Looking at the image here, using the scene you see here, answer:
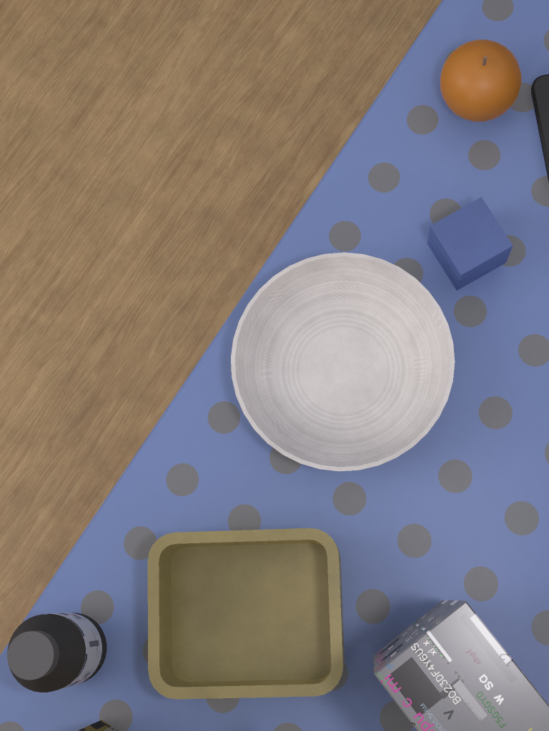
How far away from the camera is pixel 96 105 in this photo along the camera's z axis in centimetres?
186.7

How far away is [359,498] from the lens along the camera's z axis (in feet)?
2.726

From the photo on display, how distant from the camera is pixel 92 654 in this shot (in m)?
0.783

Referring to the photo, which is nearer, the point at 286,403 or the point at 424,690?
the point at 424,690

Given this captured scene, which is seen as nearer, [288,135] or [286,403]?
[286,403]

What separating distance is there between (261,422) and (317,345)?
79mm

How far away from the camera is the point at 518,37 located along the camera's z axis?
891mm

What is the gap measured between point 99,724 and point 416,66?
54.3cm

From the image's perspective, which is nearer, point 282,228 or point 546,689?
point 546,689

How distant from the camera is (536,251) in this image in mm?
856

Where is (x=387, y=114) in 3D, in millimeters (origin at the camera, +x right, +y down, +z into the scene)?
(87, -194, 887)

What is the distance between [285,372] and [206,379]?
6.0 cm

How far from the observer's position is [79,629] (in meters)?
0.768

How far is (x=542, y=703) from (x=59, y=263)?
135.5cm

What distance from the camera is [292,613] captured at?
2.676 ft

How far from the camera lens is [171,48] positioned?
1.876 metres

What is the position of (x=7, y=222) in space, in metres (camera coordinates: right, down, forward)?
(-0.427, -0.229, 1.839)
